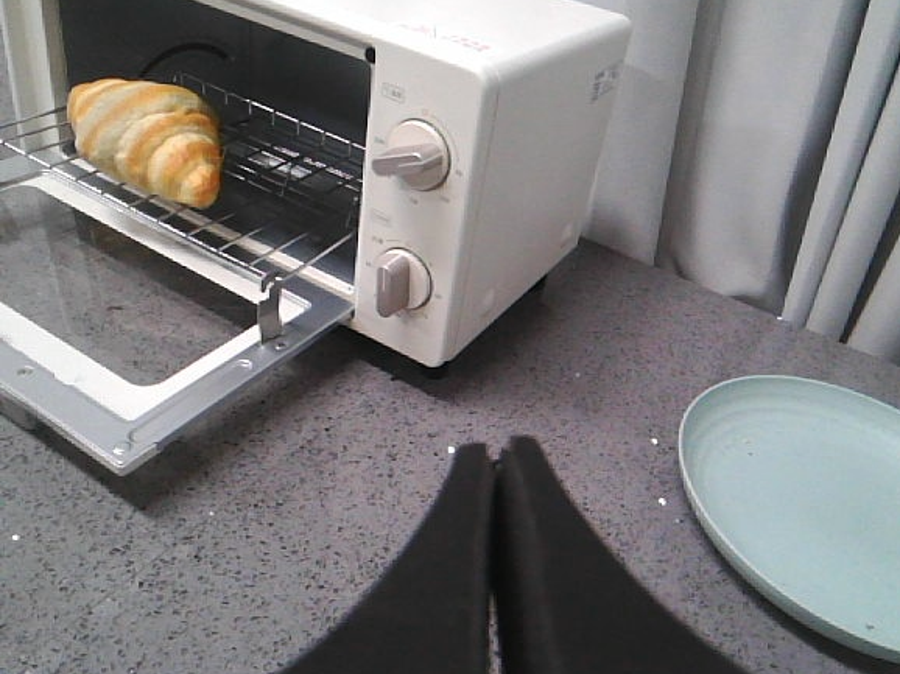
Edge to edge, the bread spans 65 mm.
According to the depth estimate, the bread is 457 mm from the camera.
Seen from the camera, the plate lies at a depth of 444 mm.
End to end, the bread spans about 106 mm.
